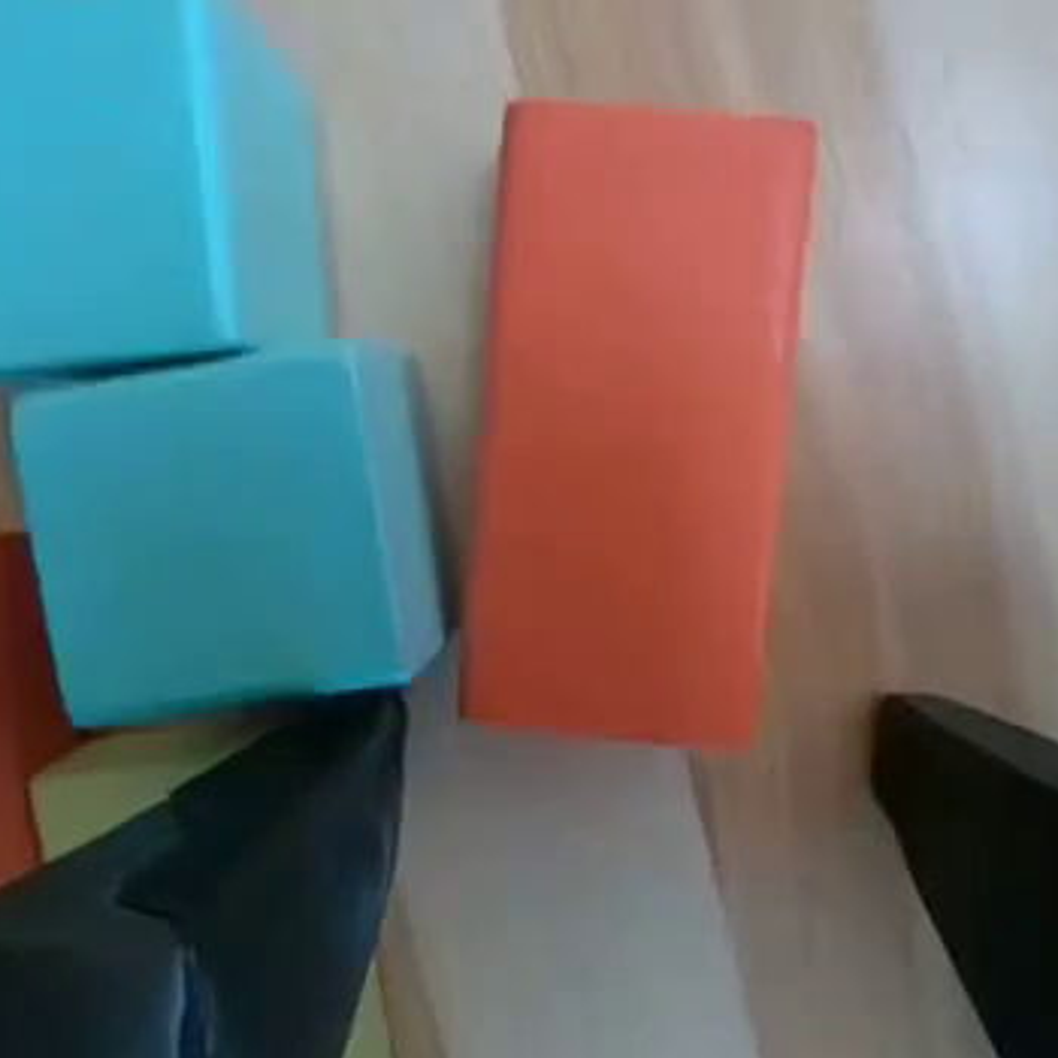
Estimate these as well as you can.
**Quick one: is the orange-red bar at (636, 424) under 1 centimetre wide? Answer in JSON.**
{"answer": false}

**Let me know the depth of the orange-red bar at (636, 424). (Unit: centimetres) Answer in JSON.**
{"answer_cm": 8.5}

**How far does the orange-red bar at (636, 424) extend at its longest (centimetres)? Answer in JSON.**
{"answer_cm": 5.4}

